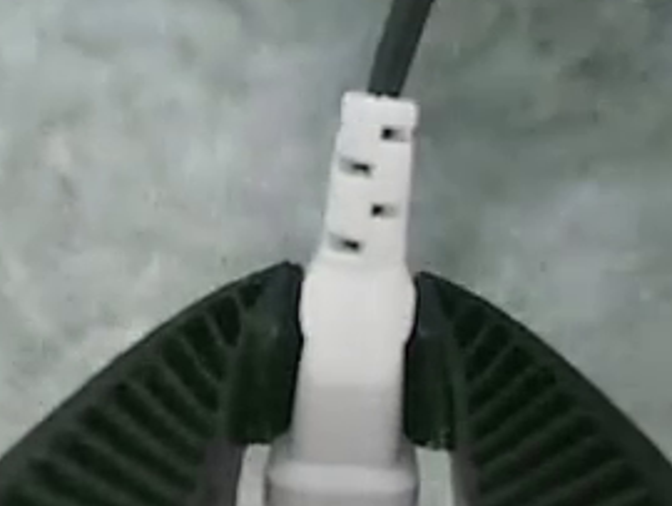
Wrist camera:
Query: Is the point at (658, 270) at less than 62 millimeters from the camera?
Result: No.
Query: What depth does the camera see the point at (464, 459) at?
Result: ~102 millimeters.
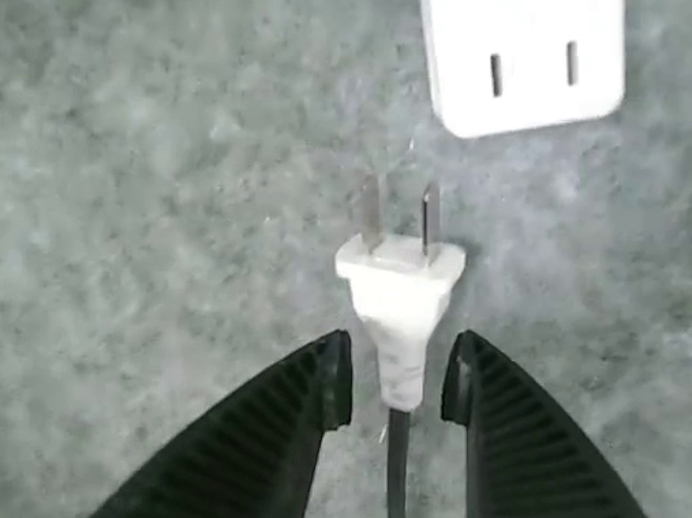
Query: Is the point at (79, 98) at less than 200 millimeters from the camera?
Result: Yes.
Query: What depth does the camera see the point at (191, 484) at?
Result: ~89 millimeters.
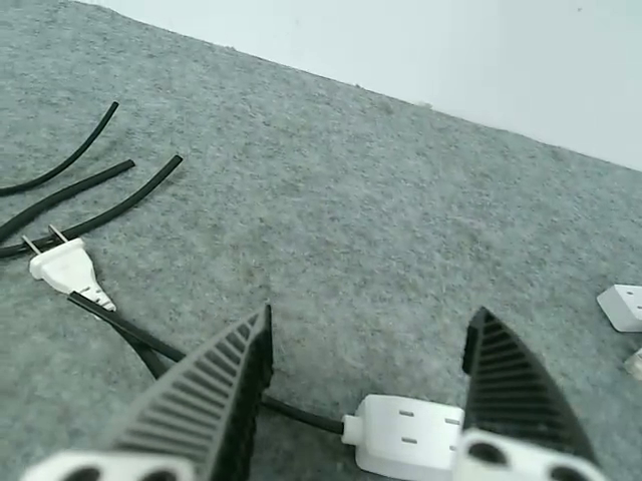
Query: Is the point at (255, 281) at less than 150 millimeters from the camera?
Result: No.
Query: What depth does the camera see the point at (328, 70) at?
Result: ~375 millimeters.
